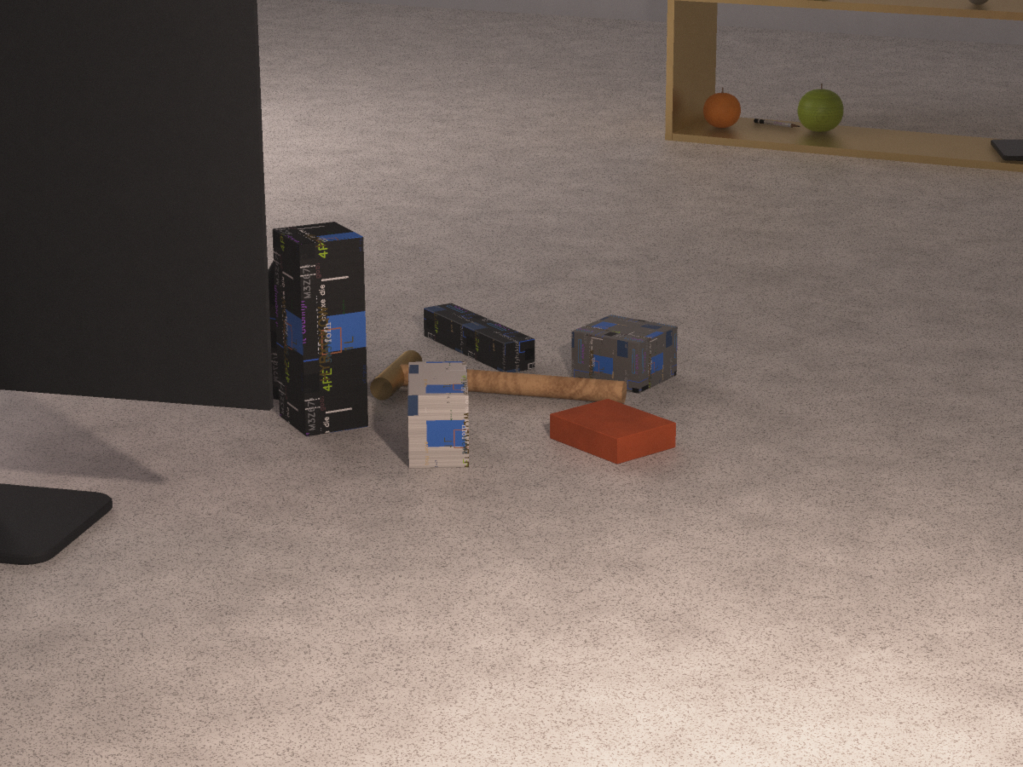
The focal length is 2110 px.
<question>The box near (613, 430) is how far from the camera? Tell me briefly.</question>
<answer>It's roughly 2.17m from the lens.</answer>
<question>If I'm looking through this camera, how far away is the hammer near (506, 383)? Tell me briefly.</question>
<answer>It's about 2.36m away.</answer>
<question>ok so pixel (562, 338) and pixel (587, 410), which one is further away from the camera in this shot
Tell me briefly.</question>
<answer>Probably pixel (562, 338).</answer>
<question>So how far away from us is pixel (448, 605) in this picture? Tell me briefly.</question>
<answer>Around 1.82m.</answer>
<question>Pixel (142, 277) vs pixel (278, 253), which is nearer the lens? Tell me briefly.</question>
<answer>That would be pixel (142, 277).</answer>
